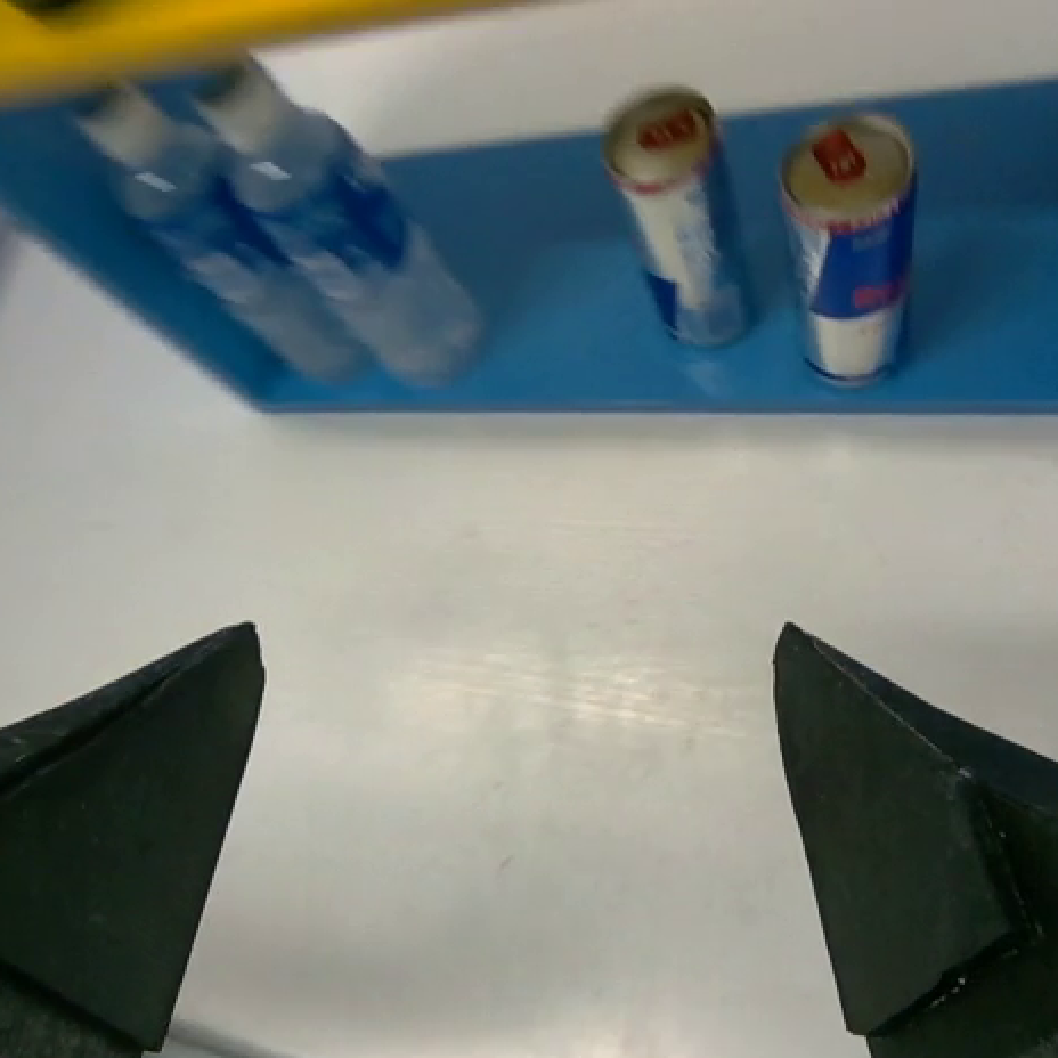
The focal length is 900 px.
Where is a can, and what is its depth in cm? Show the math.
Position in the image: (849, 178)
Endpoints: (792, 248), (910, 248)
Apparent size = 910 - 792 = 118 px
Real size: about 4.7 cm
Distance from the camera = focal length * real size / apparent size = 900 * 4.7 / 118 = 35.8 cm
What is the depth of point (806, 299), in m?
0.40
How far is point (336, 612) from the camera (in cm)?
52.5
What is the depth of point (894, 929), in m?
0.10
